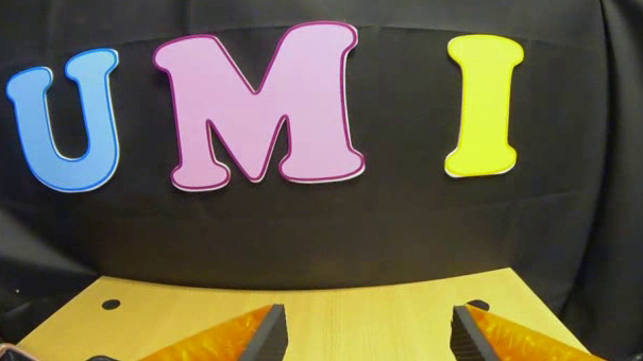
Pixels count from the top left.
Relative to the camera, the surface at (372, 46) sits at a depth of 53.2 centimetres.
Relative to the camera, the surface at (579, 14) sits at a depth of 50.8 centimetres.
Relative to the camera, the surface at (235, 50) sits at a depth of 52.4 centimetres.
